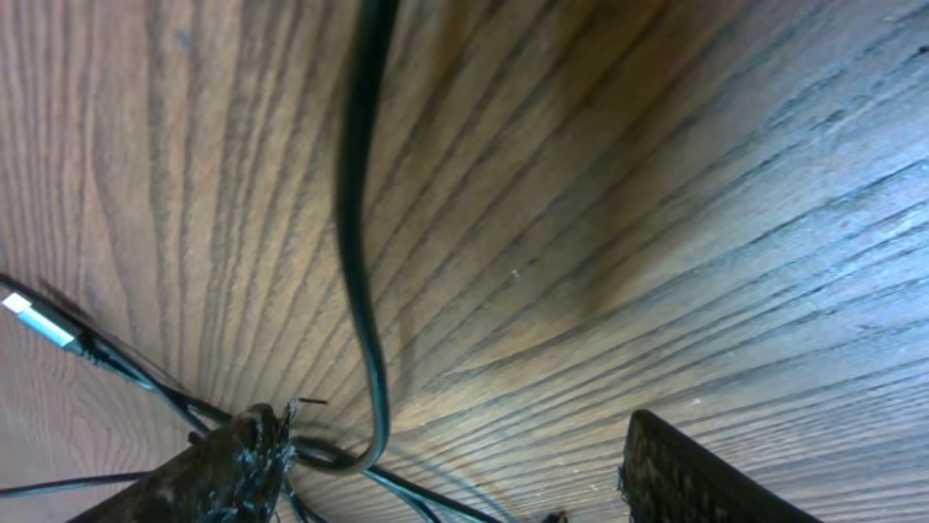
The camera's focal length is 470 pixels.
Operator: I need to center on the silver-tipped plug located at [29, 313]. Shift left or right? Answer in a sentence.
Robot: Aligning the TCP with the silver-tipped plug located at [29, 313] requires a shift to the left.
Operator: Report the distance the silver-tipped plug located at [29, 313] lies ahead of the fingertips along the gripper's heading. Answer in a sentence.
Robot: Along where the gripper points, the separation between its tips and the silver-tipped plug located at [29, 313] is 3.6 inches.
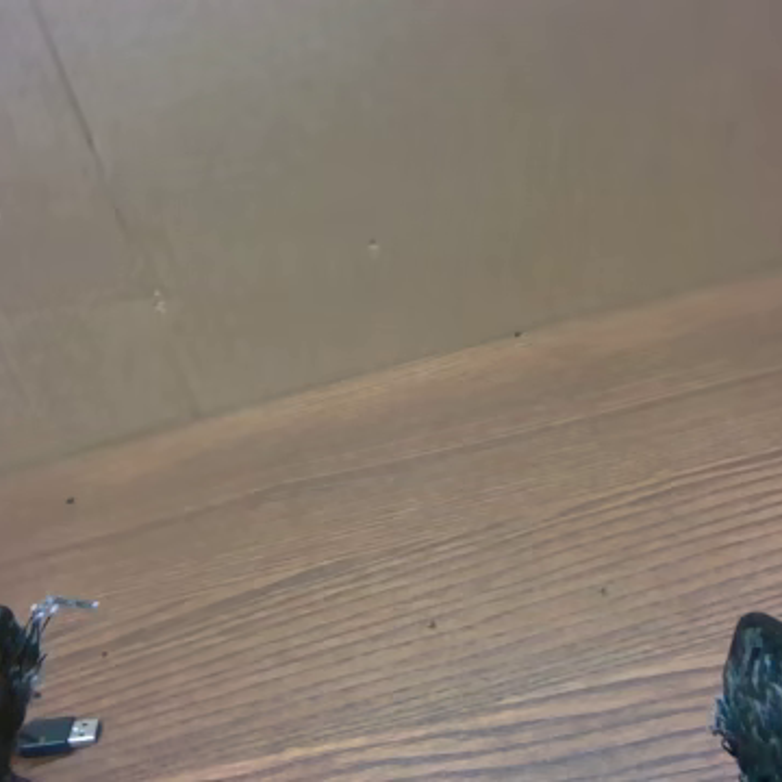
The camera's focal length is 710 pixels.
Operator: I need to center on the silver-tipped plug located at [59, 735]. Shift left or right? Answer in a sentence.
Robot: Aligning the TCP with the silver-tipped plug located at [59, 735] requires a shift to the left.
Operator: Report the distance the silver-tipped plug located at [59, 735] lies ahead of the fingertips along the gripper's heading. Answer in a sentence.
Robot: Along where the gripper points, the separation between its tips and the silver-tipped plug located at [59, 735] is 6.6 inches.
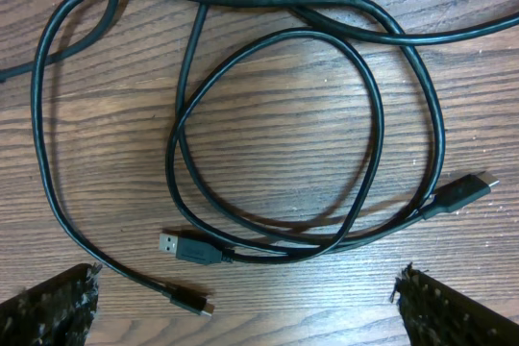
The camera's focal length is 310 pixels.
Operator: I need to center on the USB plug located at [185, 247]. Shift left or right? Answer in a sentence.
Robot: Aligning the TCP with the USB plug located at [185, 247] requires a shift to the left.
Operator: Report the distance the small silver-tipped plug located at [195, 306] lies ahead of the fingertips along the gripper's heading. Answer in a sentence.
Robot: Along where the gripper points, the separation between its tips and the small silver-tipped plug located at [195, 306] is 3.1 inches.
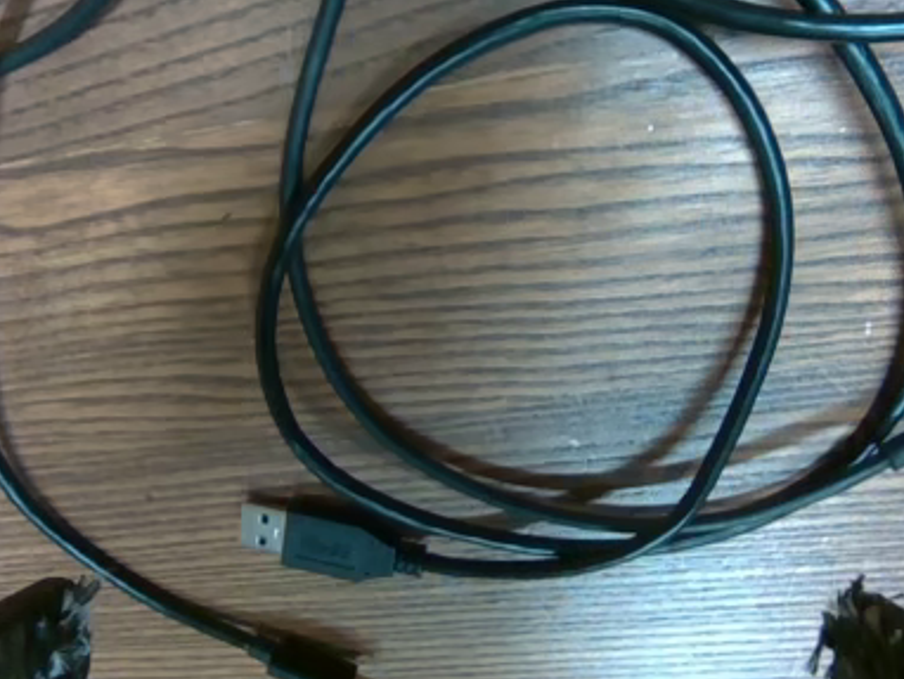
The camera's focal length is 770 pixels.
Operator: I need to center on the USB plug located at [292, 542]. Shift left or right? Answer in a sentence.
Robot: Aligning the TCP with the USB plug located at [292, 542] requires a shift to the left.
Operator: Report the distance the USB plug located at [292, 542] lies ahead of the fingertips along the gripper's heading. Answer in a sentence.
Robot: Along where the gripper points, the separation between its tips and the USB plug located at [292, 542] is 3.3 inches.
